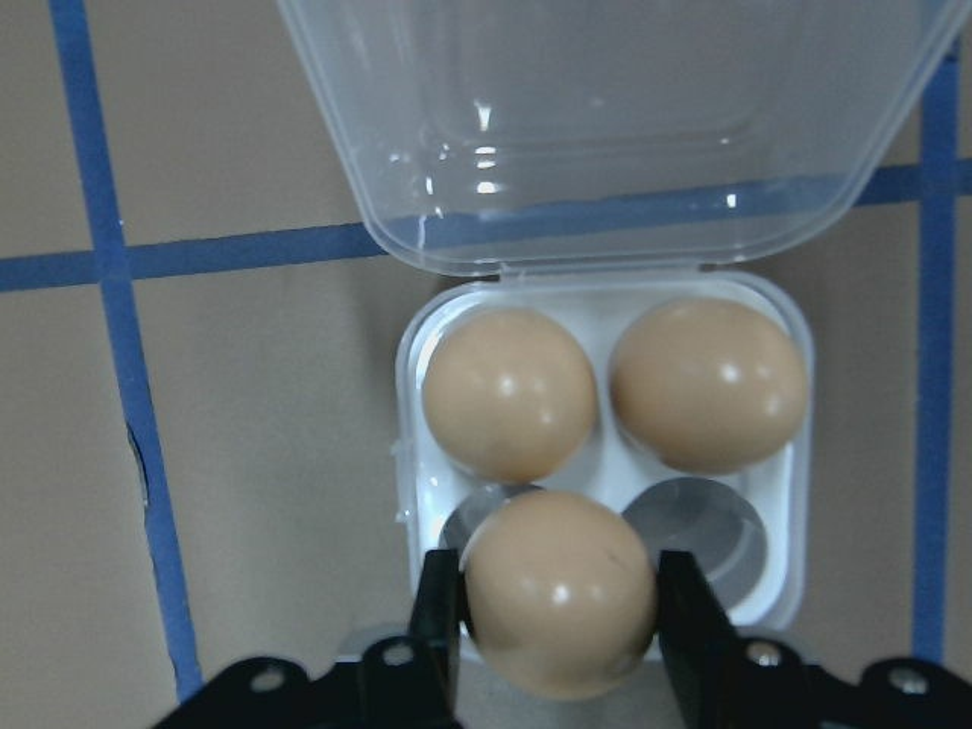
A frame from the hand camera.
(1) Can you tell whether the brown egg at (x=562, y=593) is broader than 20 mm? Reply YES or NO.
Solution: YES
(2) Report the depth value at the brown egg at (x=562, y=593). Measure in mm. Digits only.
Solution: 136
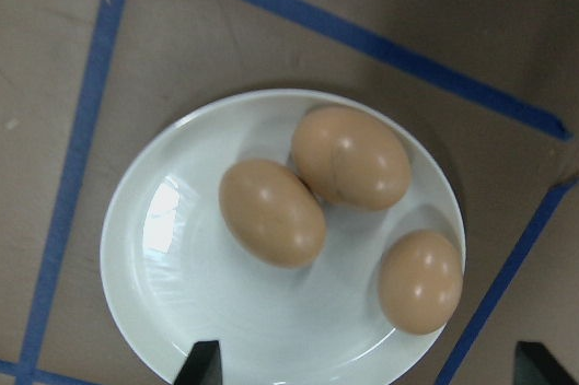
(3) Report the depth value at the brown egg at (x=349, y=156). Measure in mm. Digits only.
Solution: 222
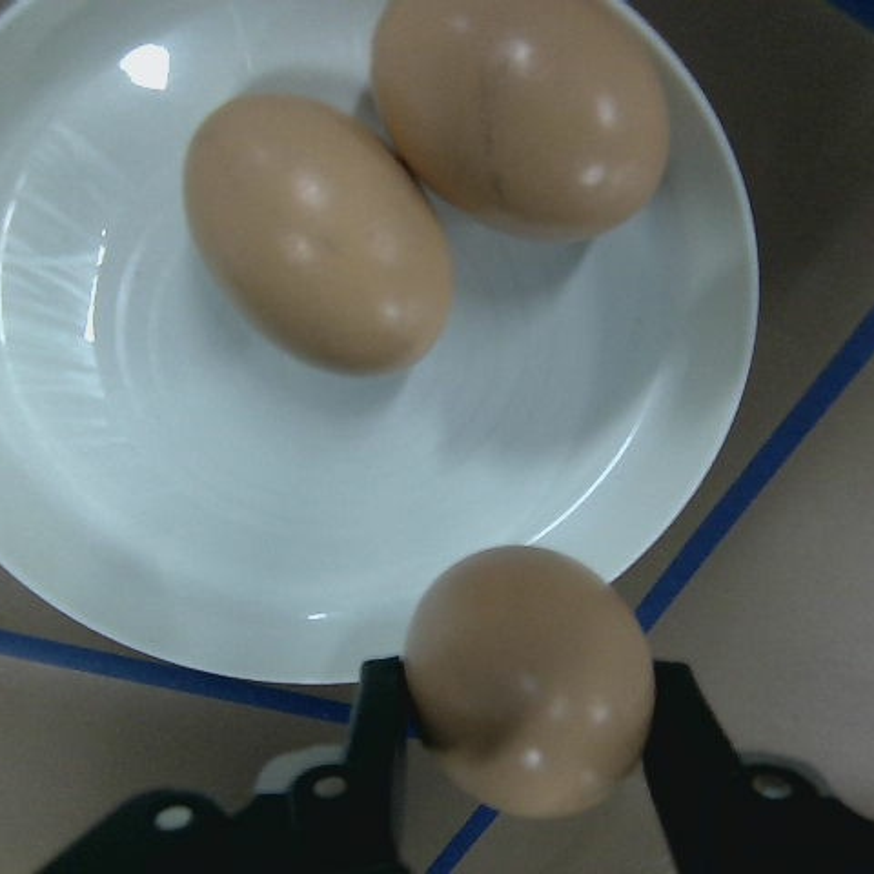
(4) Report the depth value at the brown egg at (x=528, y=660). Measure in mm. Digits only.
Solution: 133
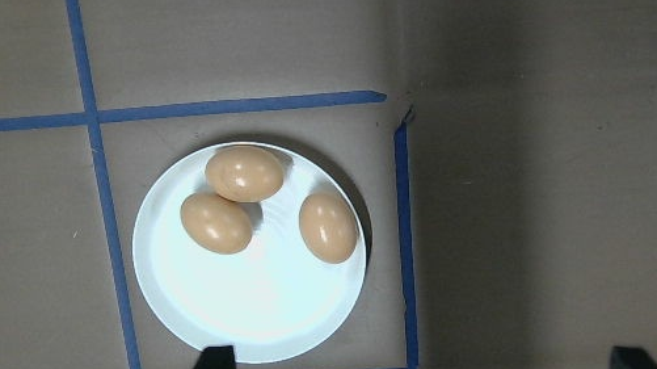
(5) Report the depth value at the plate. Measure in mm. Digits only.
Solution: 500
